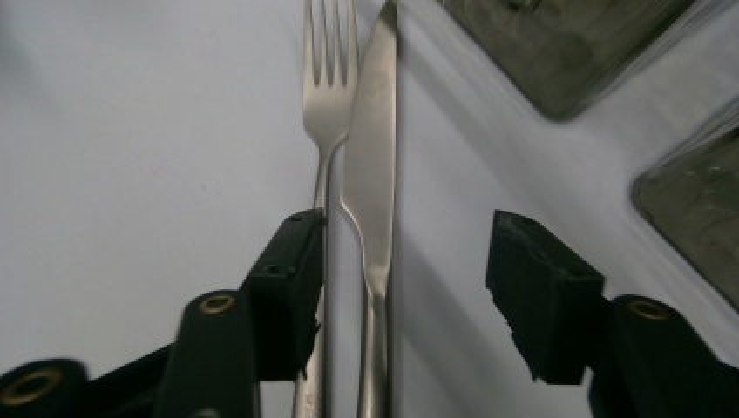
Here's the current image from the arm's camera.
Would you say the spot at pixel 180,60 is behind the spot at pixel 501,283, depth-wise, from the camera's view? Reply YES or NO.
YES
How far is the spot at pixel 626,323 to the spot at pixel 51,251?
about 0.192m
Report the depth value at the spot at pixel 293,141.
about 0.155m
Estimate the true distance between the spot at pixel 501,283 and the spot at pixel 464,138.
about 0.074m
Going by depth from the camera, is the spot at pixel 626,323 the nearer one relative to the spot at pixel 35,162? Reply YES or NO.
YES
